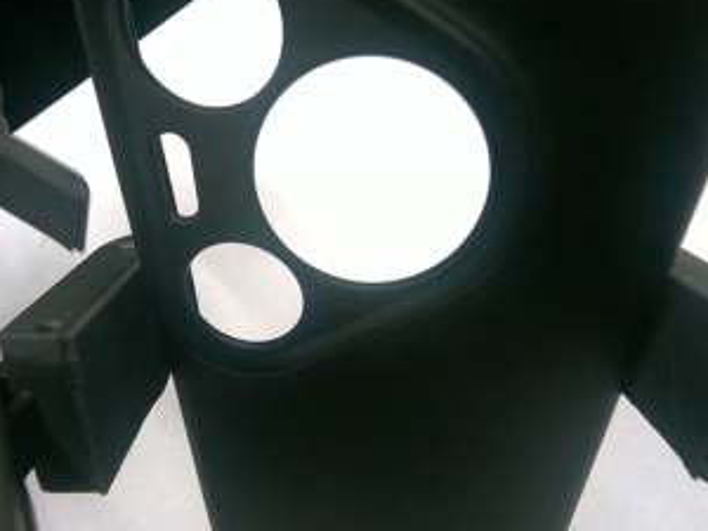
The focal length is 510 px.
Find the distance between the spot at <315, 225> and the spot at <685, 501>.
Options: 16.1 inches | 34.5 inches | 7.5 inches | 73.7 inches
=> 7.5 inches
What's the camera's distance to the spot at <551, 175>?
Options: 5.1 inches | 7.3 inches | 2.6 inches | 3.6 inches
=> 2.6 inches
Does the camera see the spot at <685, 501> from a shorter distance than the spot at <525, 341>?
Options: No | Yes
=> No
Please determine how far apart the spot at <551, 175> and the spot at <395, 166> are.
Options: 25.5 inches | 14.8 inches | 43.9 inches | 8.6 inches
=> 8.6 inches
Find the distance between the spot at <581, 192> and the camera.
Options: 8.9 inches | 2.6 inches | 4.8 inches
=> 2.6 inches
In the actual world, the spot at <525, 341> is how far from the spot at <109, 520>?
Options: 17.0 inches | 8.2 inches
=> 8.2 inches
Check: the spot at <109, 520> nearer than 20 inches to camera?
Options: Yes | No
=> Yes
